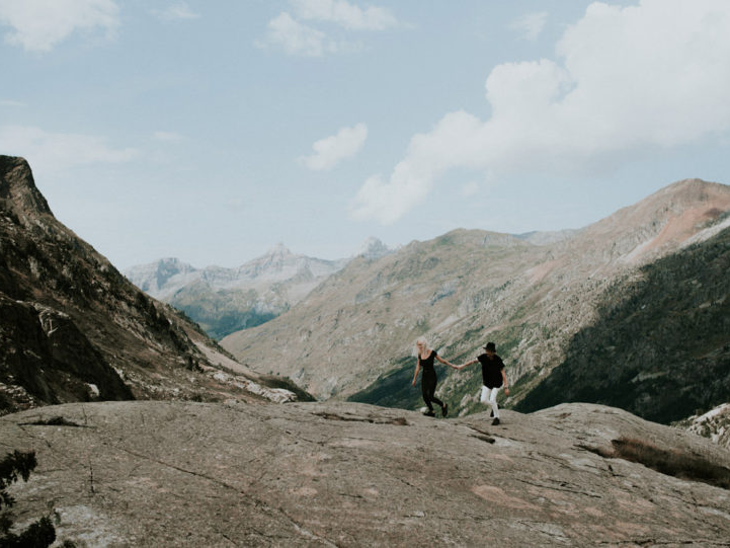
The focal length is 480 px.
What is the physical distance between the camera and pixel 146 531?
9.52m

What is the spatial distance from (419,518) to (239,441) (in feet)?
21.1

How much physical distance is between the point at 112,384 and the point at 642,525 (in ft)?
120

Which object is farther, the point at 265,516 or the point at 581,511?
the point at 581,511

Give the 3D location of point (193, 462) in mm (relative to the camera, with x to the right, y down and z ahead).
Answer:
(-4836, 5322, 13287)

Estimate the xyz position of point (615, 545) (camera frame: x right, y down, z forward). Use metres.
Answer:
(6.46, 7.03, 12.55)

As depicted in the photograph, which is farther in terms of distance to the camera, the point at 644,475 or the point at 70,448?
the point at 644,475

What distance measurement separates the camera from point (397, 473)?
47.5ft

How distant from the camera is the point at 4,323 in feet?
86.2

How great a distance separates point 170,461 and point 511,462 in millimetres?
11589

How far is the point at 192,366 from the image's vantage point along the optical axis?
6387 centimetres

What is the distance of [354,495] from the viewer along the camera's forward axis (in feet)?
41.4

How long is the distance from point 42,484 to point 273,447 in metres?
6.49

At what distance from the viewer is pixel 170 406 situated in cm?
1739

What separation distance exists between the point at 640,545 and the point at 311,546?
8898 millimetres

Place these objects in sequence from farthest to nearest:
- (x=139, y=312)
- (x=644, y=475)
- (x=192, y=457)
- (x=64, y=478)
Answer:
(x=139, y=312)
(x=644, y=475)
(x=192, y=457)
(x=64, y=478)

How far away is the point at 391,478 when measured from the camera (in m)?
14.0

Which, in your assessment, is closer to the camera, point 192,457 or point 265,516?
point 265,516

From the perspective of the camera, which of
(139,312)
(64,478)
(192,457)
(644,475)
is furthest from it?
(139,312)

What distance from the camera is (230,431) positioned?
1605 cm

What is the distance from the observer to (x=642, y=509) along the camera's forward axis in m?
15.3

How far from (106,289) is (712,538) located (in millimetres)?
72030

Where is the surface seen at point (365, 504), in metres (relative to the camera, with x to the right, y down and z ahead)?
(-0.01, 5.93, 12.23)
